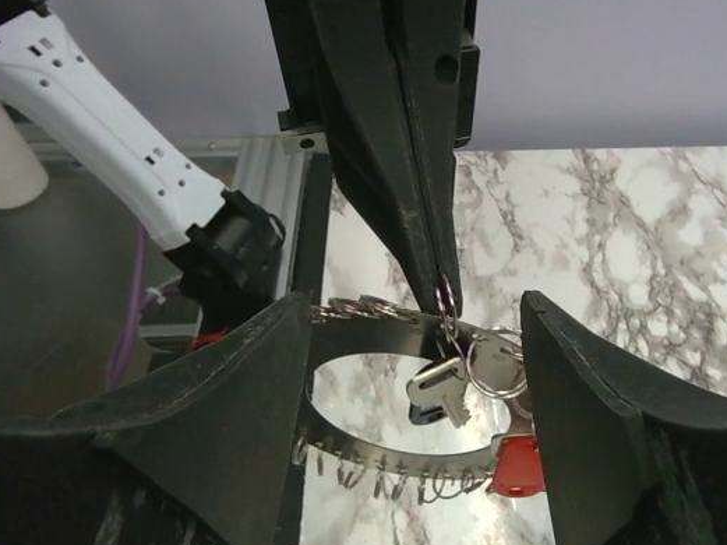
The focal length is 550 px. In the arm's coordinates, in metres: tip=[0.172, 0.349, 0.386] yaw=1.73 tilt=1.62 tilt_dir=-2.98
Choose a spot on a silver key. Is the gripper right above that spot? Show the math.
Silver key: pixel (443, 390)
Going straight down, the gripper lands at: (409, 395)
Error right in the picture ≈ 0.012 m
Error up in the picture ≈ 0.003 m
Picture right, in the arm's axes = (cos(yaw), sin(yaw)) = (cos(1.73), sin(1.73)) = (-0.159, 0.987)
Picture up, in the arm's axes = (-sin(yaw), cos(yaw)) = (-0.987, -0.159)
Move = error right × picture right + error up × picture up = 0.012 × (-0.159, 0.987) + 0.003 × (-0.987, -0.159) = (-0.005, 0.011) m
Target = tip + move = (0.172, 0.349) + (-0.005, 0.011) = (0.167, 0.360) m
Distance to move = √((-0.005)² + 0.011²) = 0.012 m
Lined up (within 0.02 m)? 0.012 < 0.02, so yes
